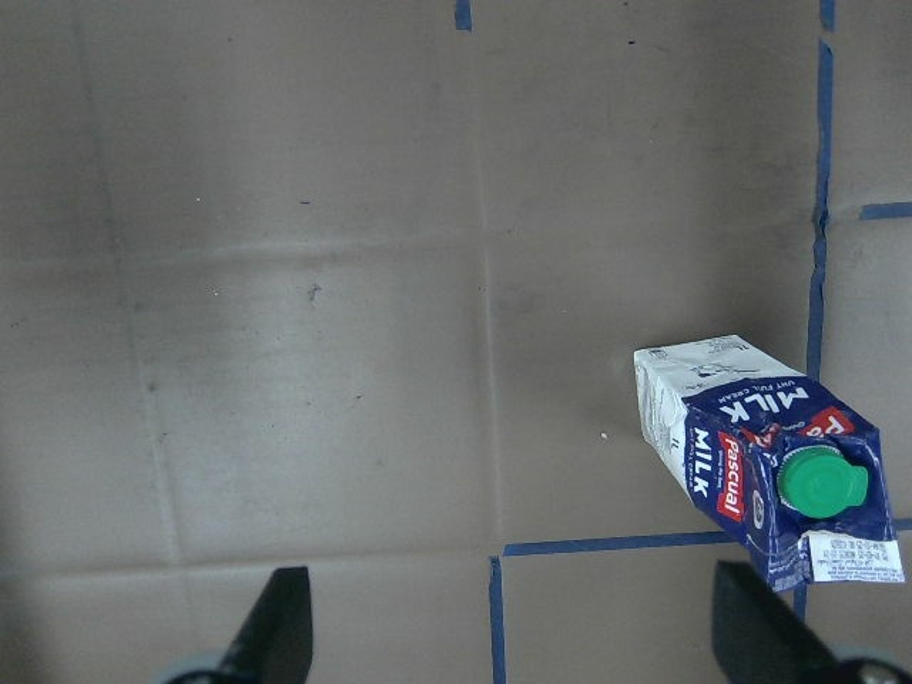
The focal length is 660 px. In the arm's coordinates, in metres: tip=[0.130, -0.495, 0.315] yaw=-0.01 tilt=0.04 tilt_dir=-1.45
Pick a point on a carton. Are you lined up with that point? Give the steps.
Carton: at (754, 455)
Spot straight below the gripper: (476, 361)
Gap right in the image ≈ 0.123 m
Gap up in the image ≈ -0.018 m
Image right, in the arm's axes = (cos(yaw), sin(yaw)) = (cos(-0.01), sin(-0.01)) = (1.000, -0.010)
Image up, in the arm's axes = (-sin(yaw), cos(yaw)) = (0.010, 1.000)
Move = gap right × image right + gap up × image up = 0.123 × (1.000, -0.010) + (-0.018) × (0.010, 1.000) = (0.123, -0.019) m
Target = tip + move = (0.130, -0.495) + (0.123, -0.019) = (0.253, -0.514) m
Distance to move = √(0.123² + (-0.019)²) = 0.124 m
Lined up (within 0.02 m)? 0.124 ≥ 0.02, so no
